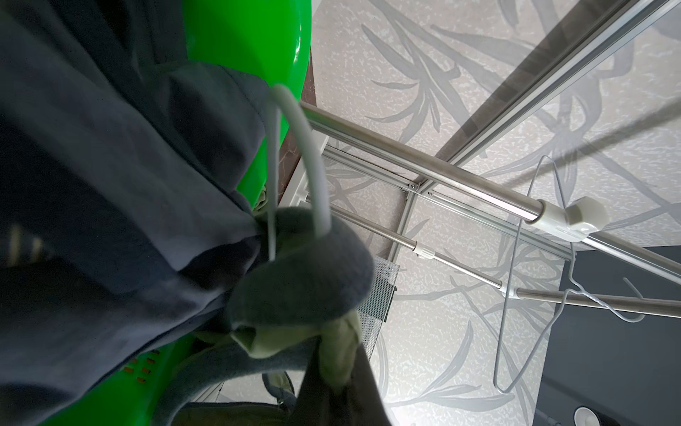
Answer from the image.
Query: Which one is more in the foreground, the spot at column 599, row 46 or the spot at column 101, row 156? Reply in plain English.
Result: Closer: the spot at column 101, row 156
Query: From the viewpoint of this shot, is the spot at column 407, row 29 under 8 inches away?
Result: no
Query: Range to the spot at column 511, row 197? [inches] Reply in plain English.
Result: Its depth is about 9.8 inches.
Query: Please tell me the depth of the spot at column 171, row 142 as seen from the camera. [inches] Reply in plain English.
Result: It's about 4.2 inches away.
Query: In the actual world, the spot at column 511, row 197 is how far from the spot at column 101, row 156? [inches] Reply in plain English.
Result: Approximately 12.2 inches.
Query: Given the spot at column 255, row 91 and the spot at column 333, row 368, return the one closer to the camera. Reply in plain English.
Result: Looks like the spot at column 333, row 368.
